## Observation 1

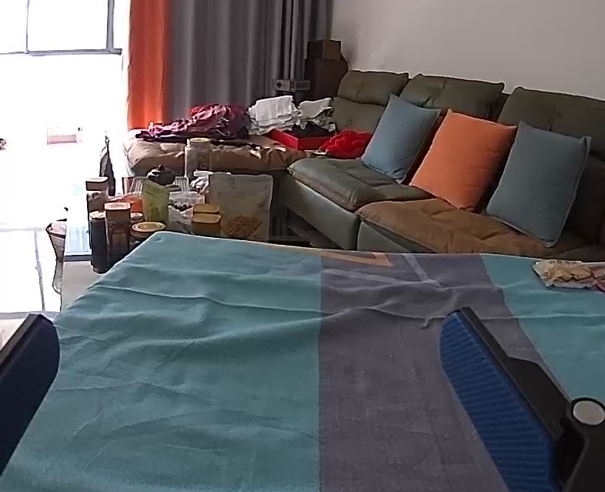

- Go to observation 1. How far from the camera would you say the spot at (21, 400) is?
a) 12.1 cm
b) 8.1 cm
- b
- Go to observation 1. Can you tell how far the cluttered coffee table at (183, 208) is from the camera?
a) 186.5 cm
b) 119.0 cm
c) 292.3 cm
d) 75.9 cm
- b
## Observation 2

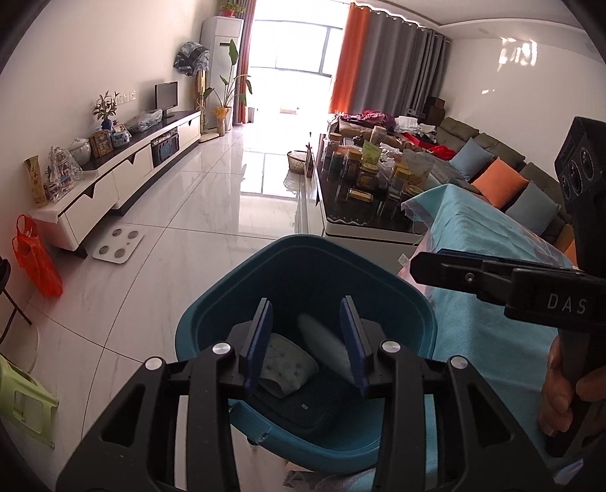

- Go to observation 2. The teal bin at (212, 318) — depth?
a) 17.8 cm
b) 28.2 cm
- a
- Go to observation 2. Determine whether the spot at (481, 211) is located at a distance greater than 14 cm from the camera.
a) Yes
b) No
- a
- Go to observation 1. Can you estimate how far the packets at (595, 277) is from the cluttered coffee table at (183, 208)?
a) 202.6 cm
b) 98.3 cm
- b
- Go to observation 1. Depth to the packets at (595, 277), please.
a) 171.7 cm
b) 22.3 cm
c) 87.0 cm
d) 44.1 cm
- d
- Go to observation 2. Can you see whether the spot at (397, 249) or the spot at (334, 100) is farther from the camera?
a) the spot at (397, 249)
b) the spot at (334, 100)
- b
